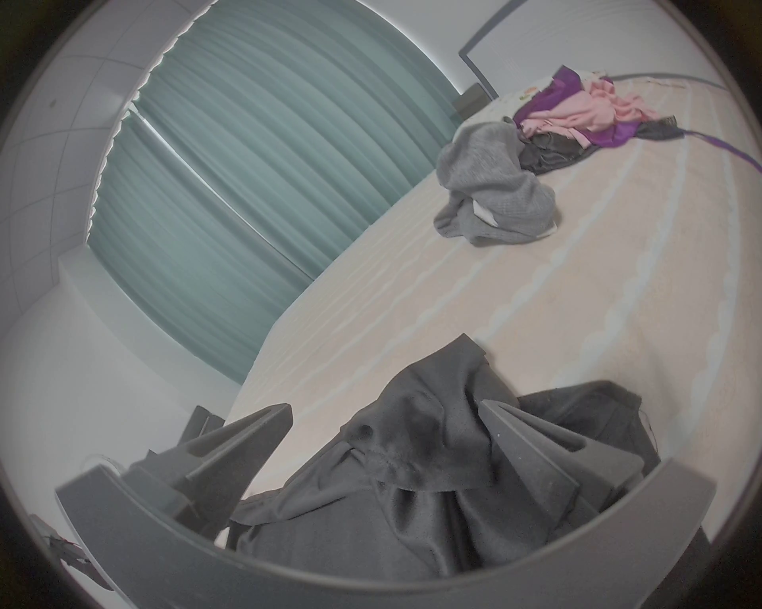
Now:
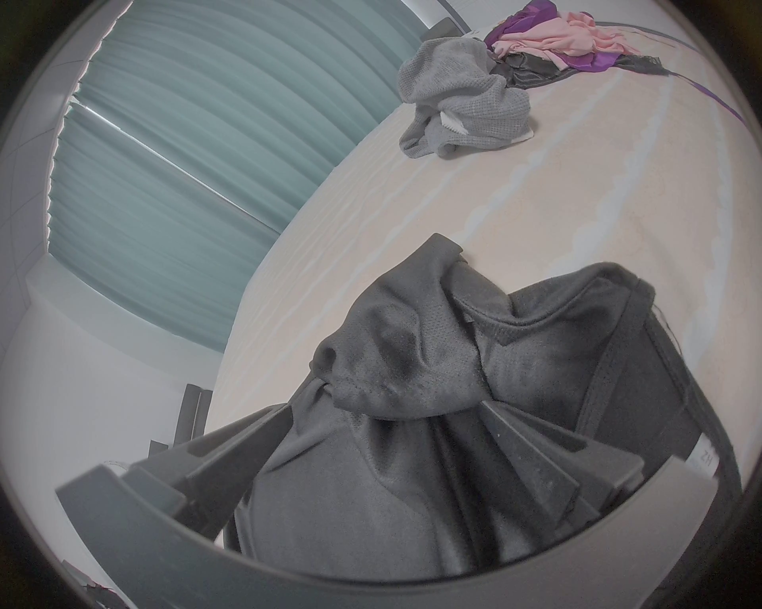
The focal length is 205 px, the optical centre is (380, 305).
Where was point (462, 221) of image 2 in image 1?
[488, 317]
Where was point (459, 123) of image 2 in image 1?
[490, 215]
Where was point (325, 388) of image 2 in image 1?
[352, 452]
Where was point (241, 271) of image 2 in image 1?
[270, 309]
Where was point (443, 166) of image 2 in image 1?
[473, 253]
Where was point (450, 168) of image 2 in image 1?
[479, 256]
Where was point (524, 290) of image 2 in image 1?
[532, 396]
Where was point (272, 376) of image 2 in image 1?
[296, 426]
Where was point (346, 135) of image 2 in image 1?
[380, 193]
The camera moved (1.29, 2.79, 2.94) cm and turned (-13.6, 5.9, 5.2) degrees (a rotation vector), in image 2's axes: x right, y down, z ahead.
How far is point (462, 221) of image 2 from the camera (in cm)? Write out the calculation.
In image 1: (488, 317)
Lens distortion: too large to triangulate
Depth ≈ 15.0 cm
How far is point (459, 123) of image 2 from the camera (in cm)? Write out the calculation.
In image 1: (490, 215)
Lens distortion: too large to triangulate
Depth ≈ 16.2 cm
